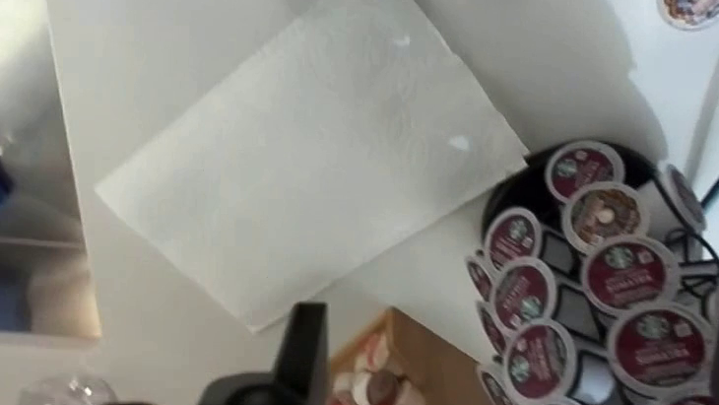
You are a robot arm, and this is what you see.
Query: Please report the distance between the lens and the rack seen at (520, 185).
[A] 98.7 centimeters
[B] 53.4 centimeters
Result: [B]
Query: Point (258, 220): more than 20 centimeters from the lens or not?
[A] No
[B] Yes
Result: [B]
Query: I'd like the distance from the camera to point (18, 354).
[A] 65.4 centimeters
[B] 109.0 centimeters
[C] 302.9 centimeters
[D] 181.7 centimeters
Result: [A]
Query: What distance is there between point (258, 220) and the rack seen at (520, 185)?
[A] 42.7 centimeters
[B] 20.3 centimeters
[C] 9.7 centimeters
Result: [B]
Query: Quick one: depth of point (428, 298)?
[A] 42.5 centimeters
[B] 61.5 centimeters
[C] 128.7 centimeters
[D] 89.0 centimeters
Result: [B]
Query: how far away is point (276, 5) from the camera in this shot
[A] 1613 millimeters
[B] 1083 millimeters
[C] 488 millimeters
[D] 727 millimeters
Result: [C]
